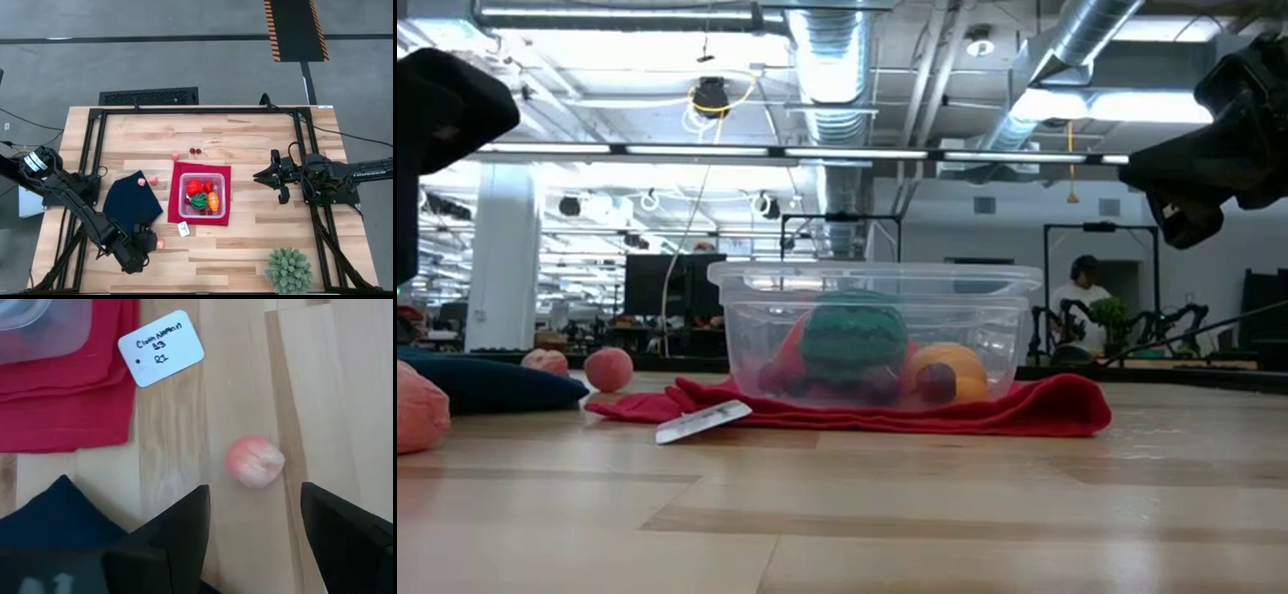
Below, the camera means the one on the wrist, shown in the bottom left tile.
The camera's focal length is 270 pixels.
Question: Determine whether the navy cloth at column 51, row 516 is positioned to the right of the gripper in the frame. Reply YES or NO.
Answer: NO

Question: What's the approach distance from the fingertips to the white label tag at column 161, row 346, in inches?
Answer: 3.6 inches

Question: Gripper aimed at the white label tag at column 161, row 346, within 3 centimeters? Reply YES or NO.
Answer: NO

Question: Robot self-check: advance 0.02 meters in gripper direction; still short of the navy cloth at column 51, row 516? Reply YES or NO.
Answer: YES

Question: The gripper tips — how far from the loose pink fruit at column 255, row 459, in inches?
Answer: 1.4 inches

